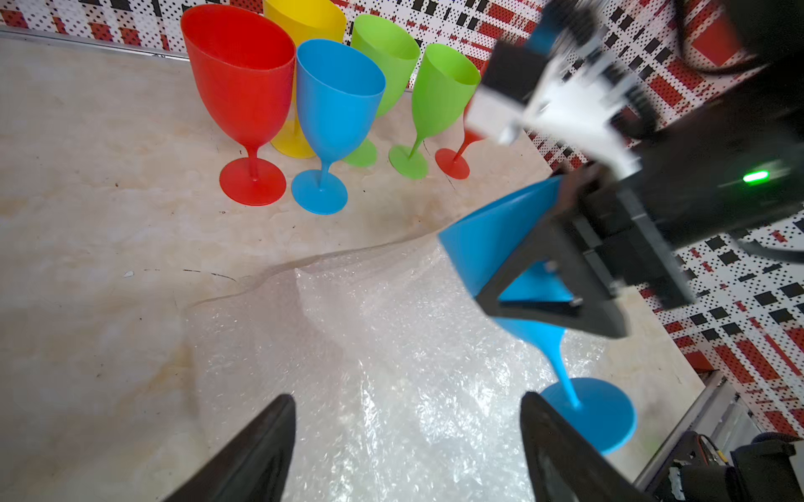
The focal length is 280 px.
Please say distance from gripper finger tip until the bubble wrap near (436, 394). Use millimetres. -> 234
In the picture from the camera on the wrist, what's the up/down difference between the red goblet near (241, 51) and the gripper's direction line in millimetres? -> up: 124
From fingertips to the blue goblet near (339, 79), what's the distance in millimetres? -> 317
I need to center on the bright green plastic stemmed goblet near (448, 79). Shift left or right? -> right
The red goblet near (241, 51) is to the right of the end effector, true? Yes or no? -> no
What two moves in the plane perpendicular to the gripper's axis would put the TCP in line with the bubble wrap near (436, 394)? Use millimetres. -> right: 33, then down: 182
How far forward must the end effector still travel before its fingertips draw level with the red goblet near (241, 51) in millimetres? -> 253
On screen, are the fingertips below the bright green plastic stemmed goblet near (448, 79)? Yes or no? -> yes
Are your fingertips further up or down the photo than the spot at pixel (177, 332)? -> down
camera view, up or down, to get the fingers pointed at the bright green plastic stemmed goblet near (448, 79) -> up
